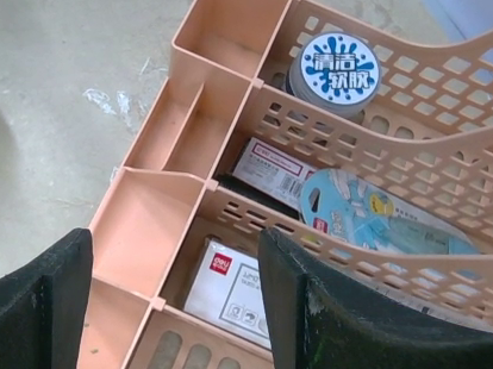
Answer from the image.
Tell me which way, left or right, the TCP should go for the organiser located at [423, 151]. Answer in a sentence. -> To reach the organiser located at [423, 151], the hand has to go right.
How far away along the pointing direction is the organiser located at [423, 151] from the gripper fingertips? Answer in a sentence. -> Moving straight along its axis, the tool tip reaches the level of the organiser located at [423, 151] after 5.1 inches.
